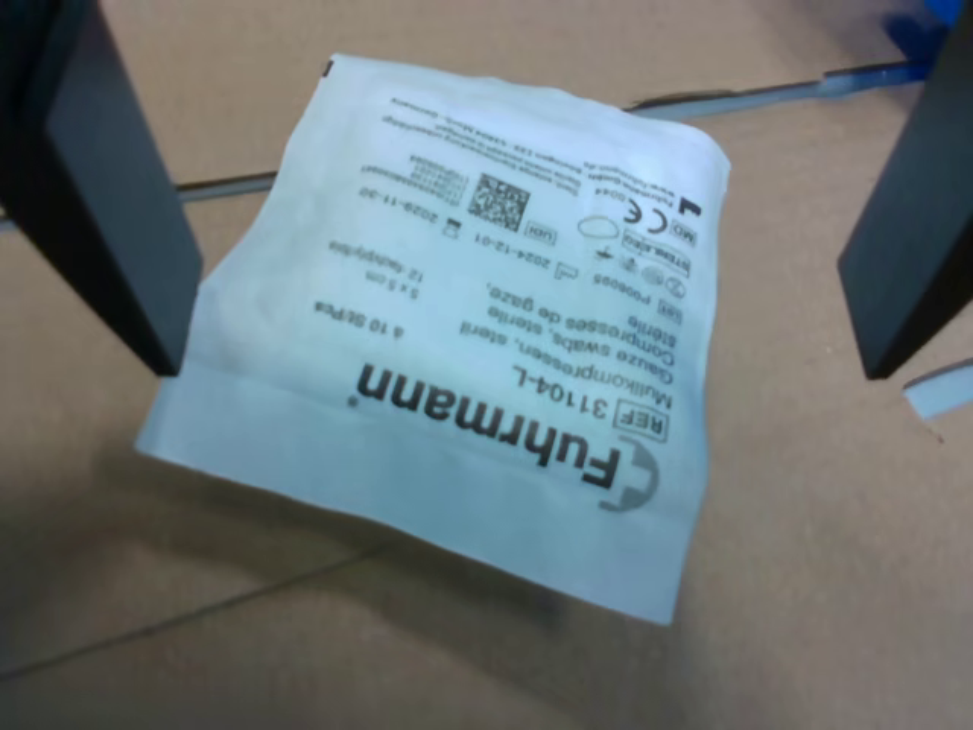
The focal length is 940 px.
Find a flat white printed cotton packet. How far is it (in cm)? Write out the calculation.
Position in the image: (456, 350)
Edges: (246, 232), (704, 386)
Span in pixels = sqrt((704 - 246)^2 + (386 - 232)^2) = 483 px
Physical span: about 6.9 cm
Depth = focal length * physical span / span in pixels = 940 * 6.9 / 483 = 13.4 cm
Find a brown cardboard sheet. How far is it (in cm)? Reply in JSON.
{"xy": [852, 502], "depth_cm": 15.9}
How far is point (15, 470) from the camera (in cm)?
13.2
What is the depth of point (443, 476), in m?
0.120
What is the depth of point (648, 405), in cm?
12.7
